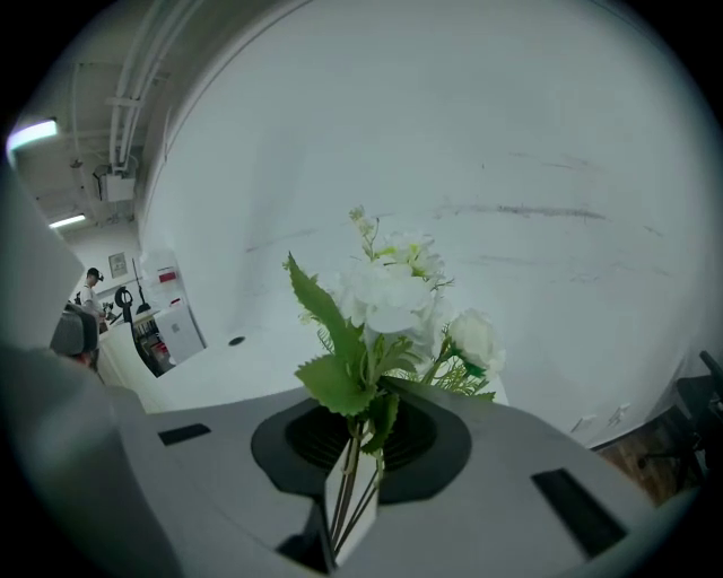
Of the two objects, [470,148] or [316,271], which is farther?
[316,271]

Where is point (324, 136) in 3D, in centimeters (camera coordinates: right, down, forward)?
(-9.9, -39.3, 34.3)

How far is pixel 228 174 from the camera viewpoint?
1.647ft

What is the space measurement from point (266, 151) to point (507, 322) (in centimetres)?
82.2

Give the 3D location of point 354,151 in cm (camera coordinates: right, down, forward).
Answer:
(-2.2, -32.1, 33.3)

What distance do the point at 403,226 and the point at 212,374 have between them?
674mm

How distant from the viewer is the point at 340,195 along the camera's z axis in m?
0.374

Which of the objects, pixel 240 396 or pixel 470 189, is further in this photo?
pixel 240 396

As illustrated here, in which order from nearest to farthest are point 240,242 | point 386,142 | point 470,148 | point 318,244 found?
1. point 470,148
2. point 386,142
3. point 318,244
4. point 240,242

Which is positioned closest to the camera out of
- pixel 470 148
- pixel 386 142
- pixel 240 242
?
pixel 470 148

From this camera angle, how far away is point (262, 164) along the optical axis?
43.0cm

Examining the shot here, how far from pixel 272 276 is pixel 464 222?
56.2 cm

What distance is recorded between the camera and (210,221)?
0.629 metres

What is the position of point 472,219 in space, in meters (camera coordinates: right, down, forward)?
(0.216, -0.140, 0.291)

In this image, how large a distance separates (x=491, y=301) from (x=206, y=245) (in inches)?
47.26

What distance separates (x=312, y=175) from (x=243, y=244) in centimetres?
38.3

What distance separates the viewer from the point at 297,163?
389 millimetres

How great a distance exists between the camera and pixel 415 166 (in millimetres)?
301

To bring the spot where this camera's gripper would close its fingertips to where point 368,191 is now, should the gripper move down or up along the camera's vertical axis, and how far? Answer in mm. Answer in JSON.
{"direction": "up", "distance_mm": 273}

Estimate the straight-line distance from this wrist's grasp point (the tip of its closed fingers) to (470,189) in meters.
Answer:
0.374

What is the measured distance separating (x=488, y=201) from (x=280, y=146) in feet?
1.865

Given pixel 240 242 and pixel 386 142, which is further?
pixel 240 242

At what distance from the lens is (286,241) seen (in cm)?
46.9

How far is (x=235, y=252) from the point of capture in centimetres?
58.9

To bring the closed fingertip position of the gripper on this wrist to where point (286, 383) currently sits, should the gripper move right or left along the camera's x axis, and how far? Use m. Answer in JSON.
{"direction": "left", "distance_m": 0.180}

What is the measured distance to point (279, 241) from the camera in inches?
18.88

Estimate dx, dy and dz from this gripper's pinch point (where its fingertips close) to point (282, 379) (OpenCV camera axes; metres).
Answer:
(-0.194, 0.173, 0.270)
